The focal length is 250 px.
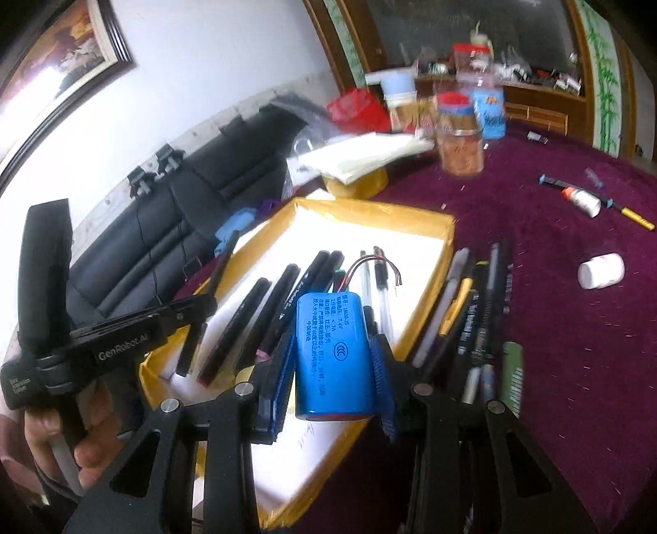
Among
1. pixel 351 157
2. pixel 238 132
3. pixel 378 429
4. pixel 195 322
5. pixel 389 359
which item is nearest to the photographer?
pixel 389 359

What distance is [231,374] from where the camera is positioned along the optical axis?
0.216 meters

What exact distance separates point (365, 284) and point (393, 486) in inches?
7.32

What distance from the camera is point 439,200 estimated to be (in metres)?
0.320

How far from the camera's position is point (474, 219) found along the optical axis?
274 mm

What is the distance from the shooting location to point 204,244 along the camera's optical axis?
3.262ft

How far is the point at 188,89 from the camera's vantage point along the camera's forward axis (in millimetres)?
904

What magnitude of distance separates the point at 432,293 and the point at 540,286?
0.125 m

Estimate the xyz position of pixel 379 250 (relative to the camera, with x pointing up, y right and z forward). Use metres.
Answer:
(0.030, 0.054, 0.274)

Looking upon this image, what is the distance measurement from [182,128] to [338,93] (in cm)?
113.1

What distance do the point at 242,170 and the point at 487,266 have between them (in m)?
1.168

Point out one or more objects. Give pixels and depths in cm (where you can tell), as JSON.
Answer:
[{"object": "blue battery pack", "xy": [335, 353], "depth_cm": 10.9}, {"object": "white cap", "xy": [601, 270]}, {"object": "small glue bottle", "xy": [582, 201]}]

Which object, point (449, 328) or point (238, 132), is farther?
point (238, 132)

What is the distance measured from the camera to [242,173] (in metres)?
1.092

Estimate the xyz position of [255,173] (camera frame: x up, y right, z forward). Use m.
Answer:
(0.511, -0.364, 1.120)

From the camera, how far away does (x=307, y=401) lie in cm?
9.6

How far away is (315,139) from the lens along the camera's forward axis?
1121 mm

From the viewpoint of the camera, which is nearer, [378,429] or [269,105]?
[378,429]
